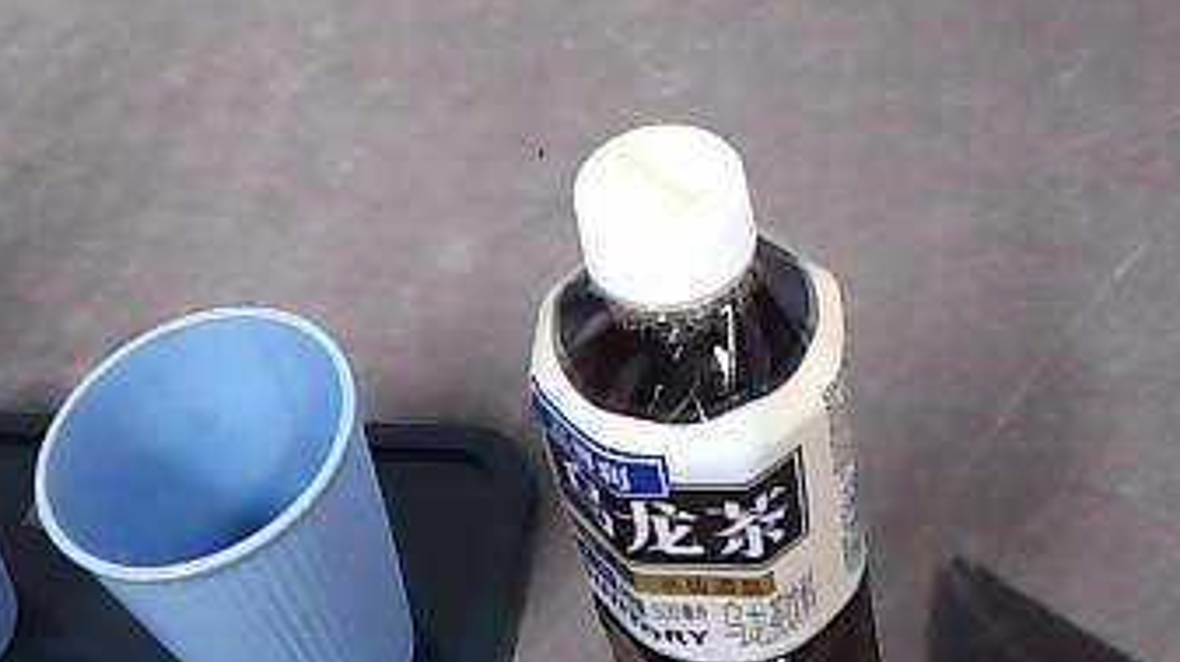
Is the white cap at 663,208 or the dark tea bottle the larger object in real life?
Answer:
the dark tea bottle
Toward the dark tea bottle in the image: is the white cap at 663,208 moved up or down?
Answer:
down
